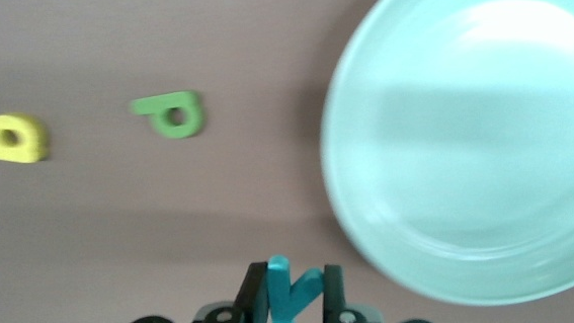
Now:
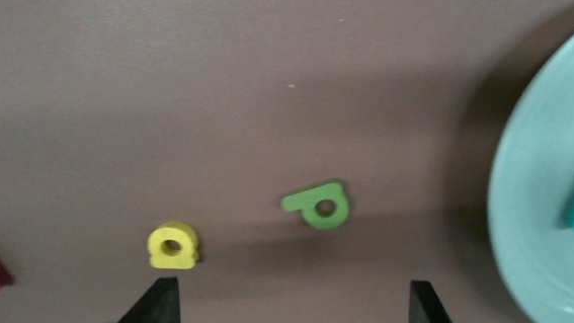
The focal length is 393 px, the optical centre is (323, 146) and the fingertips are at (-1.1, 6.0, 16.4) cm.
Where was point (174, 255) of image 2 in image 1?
[13, 147]
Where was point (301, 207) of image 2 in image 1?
[149, 112]
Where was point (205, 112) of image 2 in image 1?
[60, 3]
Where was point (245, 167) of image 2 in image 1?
[98, 65]
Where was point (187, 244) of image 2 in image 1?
[30, 137]
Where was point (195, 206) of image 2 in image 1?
[44, 99]
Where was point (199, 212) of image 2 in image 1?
[48, 106]
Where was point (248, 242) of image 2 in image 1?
[96, 144]
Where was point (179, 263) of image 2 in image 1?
[19, 156]
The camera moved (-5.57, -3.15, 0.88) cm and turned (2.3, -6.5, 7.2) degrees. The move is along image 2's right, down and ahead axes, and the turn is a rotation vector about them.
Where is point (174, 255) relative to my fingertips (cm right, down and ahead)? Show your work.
In image 1: (13, 147)
Lens distortion: small
Corrected for the turn = (13, 147) rotated by (-2.3, 6.5, -7.2) degrees = (82, 195)
Shift in x = 82 - 174 = -92 px
Pixels from centre = 82 - 323 = -241 px
Depth = (focal length · move right - pixels from centre · move ahead) / shift = (393 · (-5.57) - (-241) · 0.88) / (-92) = (-2189.01 - (-212.08)) / (-92) = -1976.93 / (-92) = 21.5 cm
Right of the camera = (x - centre x) · depth / focal length = (174 - 323) · 21.5 / 393 = -8.2 cm
Down from the camera = (y - centre y) · depth / focal length = (255 - 146) · 21.5 / 393 = 6.0 cm
Offset = (right, down, depth) - fingertips = (-8.2, 6.0, 21.5) - (-1.1, 6.0, 16.4) = (-7.1, 0.0, 5.1) cm
Would closing now pinch that exact spot? no
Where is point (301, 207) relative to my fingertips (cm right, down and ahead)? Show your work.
In image 1: (149, 112)
Lens distortion: small
Corrected for the turn = (149, 112) rotated by (-2.3, 6.5, -7.2) degrees = (198, 147)
Shift in x = 198 - 301 = -103 px
Pixels from centre = 198 - 323 = -125 px
Depth = (focal length · move right - pixels from centre · move ahead) / shift = (393 · (-5.57) - (-125) · 0.88) / (-103) = (-2189.01 - (-110)) / (-103) = -2079.01 / (-103) = 20.2 cm
Right of the camera = (x - centre x) · depth / focal length = (301 - 323) · 20.2 / 393 = -1.1 cm
Down from the camera = (y - centre y) · depth / focal length = (207 - 146) · 20.2 / 393 = 3.1 cm
Offset = (right, down, depth) - fingertips = (-1.1, 3.1, 20.2) - (-1.1, 6.0, 16.4) = (0.0, -2.9, 3.8) cm
Would closing now pinch that exact spot? no
